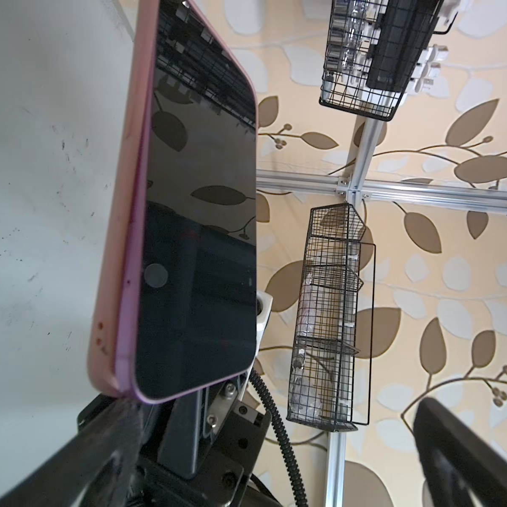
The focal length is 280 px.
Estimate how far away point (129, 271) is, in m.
0.09
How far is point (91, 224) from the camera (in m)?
0.41
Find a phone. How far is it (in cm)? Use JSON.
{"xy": [173, 340], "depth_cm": 9.5}
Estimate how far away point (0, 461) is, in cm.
31.6
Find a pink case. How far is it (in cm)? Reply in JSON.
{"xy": [128, 310], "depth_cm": 8.5}
